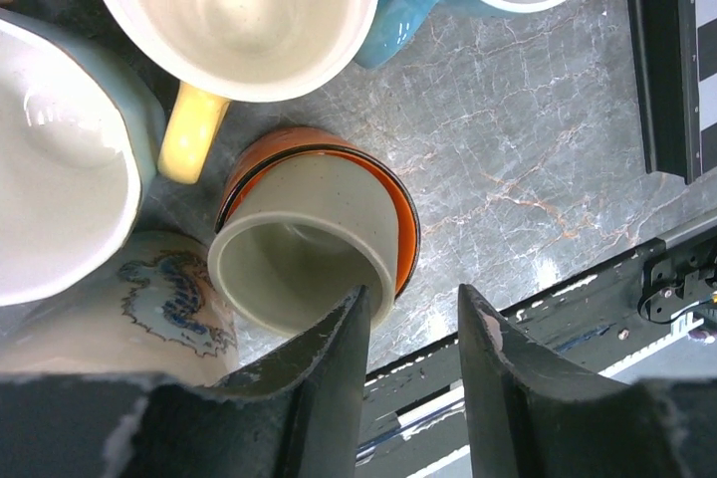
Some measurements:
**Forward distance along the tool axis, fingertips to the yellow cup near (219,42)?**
131 millimeters.

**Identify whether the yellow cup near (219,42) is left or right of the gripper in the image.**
Left.

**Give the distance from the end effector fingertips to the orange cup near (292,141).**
83 millimeters.

